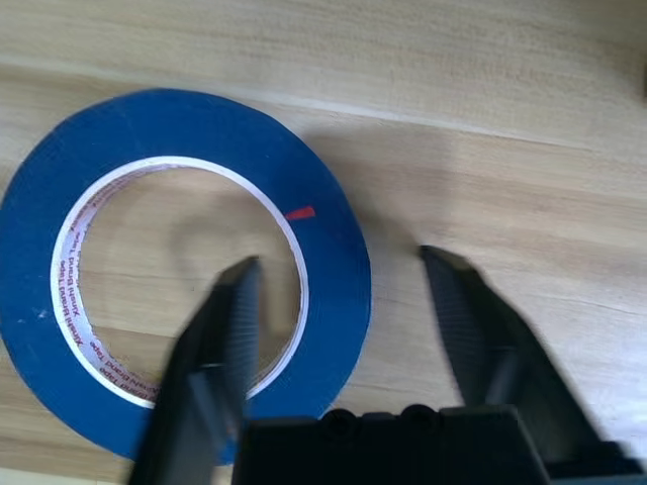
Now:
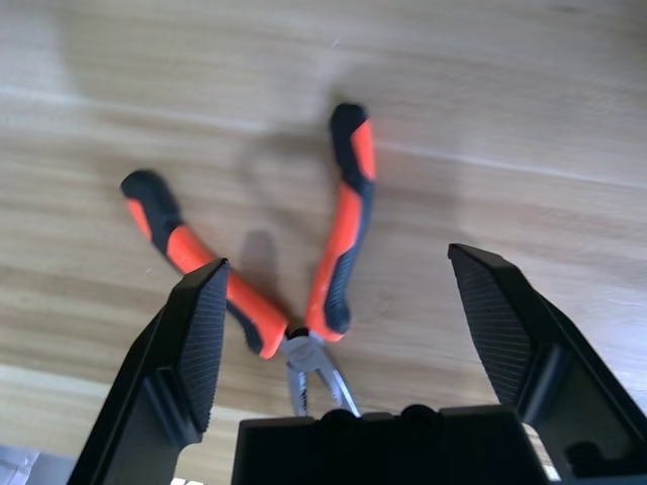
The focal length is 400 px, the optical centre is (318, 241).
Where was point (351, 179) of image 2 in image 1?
moved
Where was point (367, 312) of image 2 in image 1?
hidden
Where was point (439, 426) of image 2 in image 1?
on the gripper
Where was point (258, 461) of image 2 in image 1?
on the gripper
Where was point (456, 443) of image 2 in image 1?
on the gripper
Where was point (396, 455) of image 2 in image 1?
on the gripper
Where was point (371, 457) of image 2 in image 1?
on the gripper
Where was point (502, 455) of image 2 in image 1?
on the gripper
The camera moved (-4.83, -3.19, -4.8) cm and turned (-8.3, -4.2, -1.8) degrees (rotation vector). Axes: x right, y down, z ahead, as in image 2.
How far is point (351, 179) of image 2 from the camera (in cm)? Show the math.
Same point in image 1: it moved, so can't triangulate
Depth ≈ 16.1 cm
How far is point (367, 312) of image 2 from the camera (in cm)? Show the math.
Same point in image 1: hidden, so can't triangulate
Depth ≈ 18.4 cm
